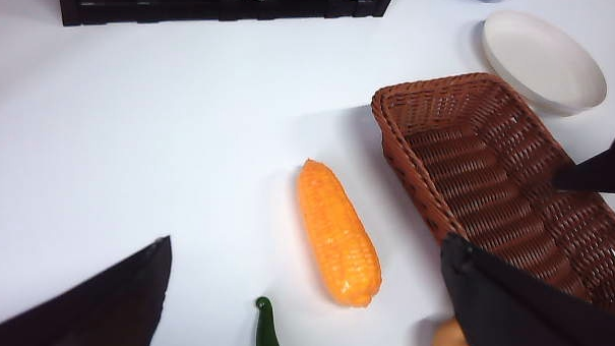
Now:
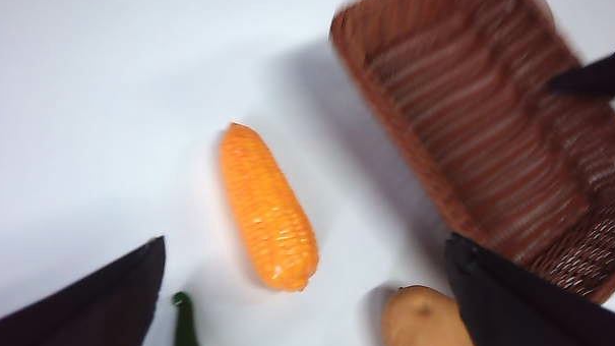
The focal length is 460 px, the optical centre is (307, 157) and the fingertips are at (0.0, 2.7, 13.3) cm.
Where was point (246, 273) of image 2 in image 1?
[319, 287]
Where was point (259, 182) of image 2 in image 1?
[332, 209]
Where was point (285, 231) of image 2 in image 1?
[353, 252]
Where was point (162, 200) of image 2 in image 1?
[248, 220]
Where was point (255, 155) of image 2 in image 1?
[329, 186]
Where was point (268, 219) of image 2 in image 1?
[339, 241]
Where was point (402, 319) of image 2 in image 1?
[443, 345]
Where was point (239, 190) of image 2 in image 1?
[315, 215]
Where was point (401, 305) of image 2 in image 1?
[443, 334]
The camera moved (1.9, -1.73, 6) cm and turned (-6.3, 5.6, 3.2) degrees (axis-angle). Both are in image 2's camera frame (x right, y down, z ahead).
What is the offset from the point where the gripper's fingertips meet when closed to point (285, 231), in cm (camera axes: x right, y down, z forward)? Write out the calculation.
Same point in image 1: (353, 252)
Lens distortion: small
Without the rotation = (353, 252) rotated by (6.3, -5.6, -3.2) degrees = (311, 198)
Shift in y = 198 - 231 = -33 px
Pixels from centre = 198 - 157 = 41 px
Depth = (focal length * move down - pixels from centre * move ahead) / shift = (460 * (-1.73) - 41 * 6) / (-33) = (-795.8 - 246) / (-33) = -1041.8 / (-33) = 31.6 cm
Right of the camera = (x - centre x) * depth / focal length = (285 - 307) * 31.6 / 460 = -1.5 cm
Down from the camera = (y - centre y) * depth / focal length = (231 - 157) * 31.6 / 460 = 5.1 cm
From the fingertips = (right, down, depth) - fingertips = (-1.5, 5.1, 31.6) - (0.0, 2.7, 13.3) = (-1.5, 2.4, 18.3) cm
Between the fingers? no
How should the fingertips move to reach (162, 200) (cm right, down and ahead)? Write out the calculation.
Same point in image 1: (248, 220)
Lens distortion: small
Without the rotation = (248, 220) rotated by (6.3, -5.6, -3.2) degrees = (205, 174)
Shift in x = 205 - 162 = 43 px
Pixels from centre = 205 - 307 = -102 px
Depth = (focal length * move right - pixels from centre * move ahead) / shift = (460 * 1.9 - (-102) * 6) / 43 = (874 - (-612)) / 43 = 1486 / 43 = 34.6 cm
Right of the camera = (x - centre x) * depth / focal length = (162 - 307) * 34.6 / 460 = -10.9 cm
Down from the camera = (y - centre y) * depth / focal length = (200 - 157) * 34.6 / 460 = 3.2 cm
From the fingertips = (right, down, depth) - fingertips = (-10.9, 3.2, 34.6) - (0.0, 2.7, 13.3) = (-10.9, 0.5, 21.3) cm
Between the fingers? no
